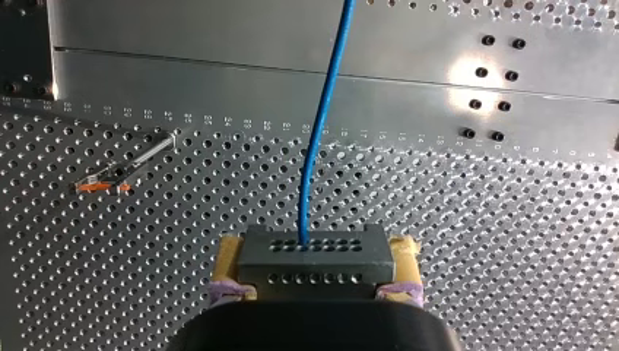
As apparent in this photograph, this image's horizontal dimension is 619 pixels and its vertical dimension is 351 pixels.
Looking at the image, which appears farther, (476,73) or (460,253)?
(460,253)

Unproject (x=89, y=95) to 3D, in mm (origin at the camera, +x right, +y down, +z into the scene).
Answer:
(-220, -91, 438)

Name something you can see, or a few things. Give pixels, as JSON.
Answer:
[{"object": "dark grey connector block", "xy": [314, 253]}, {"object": "blue cable", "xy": [321, 125]}]

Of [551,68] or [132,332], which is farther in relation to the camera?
[132,332]

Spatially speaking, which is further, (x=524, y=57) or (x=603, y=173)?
(x=603, y=173)

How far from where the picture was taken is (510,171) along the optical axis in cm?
46.9

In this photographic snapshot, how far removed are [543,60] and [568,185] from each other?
0.14 metres

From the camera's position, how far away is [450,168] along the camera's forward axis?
1.524 feet

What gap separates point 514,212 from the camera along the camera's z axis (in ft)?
1.58

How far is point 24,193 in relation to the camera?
46.8 cm

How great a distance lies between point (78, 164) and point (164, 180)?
8.9 cm

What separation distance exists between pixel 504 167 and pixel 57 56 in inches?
18.18

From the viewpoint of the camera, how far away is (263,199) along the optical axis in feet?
1.55

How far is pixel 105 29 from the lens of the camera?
16.49 inches

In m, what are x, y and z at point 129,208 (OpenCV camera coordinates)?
(-0.197, 0.022, 0.477)

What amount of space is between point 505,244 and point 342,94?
24.9 centimetres

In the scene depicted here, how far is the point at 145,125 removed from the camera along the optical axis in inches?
17.59

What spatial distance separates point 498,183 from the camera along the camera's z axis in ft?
1.54
